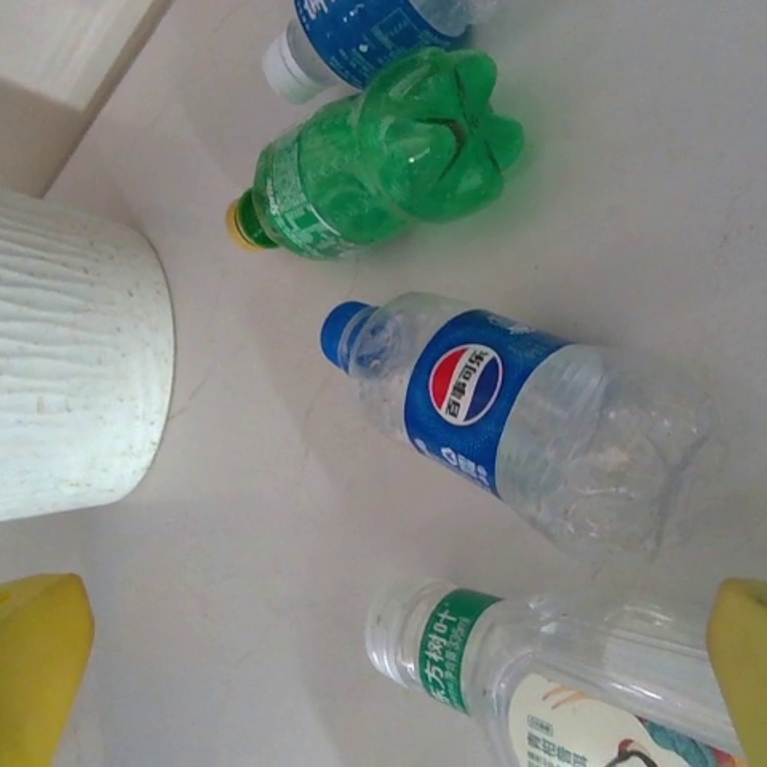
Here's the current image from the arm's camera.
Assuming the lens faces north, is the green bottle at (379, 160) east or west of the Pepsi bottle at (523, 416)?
west
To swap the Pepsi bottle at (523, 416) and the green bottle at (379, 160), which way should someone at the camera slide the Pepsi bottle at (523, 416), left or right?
left
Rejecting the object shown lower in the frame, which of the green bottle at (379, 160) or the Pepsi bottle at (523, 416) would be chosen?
the green bottle
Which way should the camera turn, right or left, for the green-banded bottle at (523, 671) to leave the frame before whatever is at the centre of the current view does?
left
